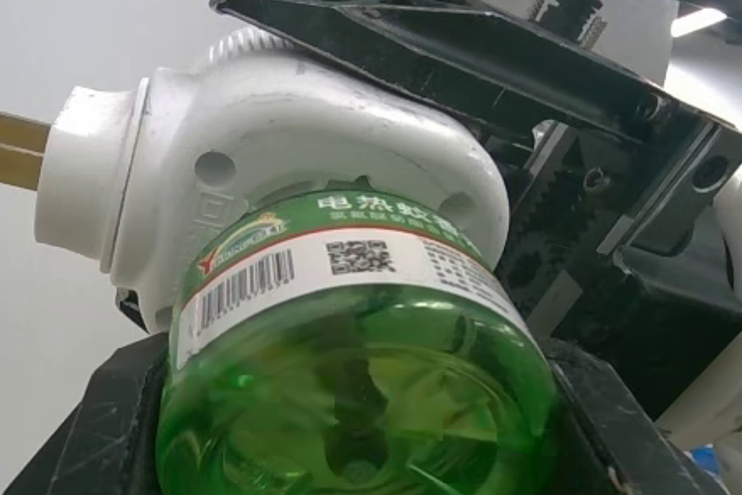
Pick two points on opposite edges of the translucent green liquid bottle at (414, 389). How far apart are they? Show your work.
Real span ≈ 4.0 cm
Endpoints: (169, 377), (552, 396)
Span in the image = √((552 − 169)² + (396 − 377)²) = 383 px
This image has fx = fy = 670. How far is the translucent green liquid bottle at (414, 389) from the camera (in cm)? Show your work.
Depth = focal length × real span ÷ span in the image = 670 × 4.0 ÷ 383 = 7.0 cm
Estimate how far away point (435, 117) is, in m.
0.09
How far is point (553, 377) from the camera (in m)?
0.07
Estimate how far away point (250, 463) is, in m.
0.07
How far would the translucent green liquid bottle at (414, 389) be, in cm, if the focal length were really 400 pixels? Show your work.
Depth = focal length × real span ÷ span in the image = 400 × 4.0 ÷ 383 = 4.2 cm
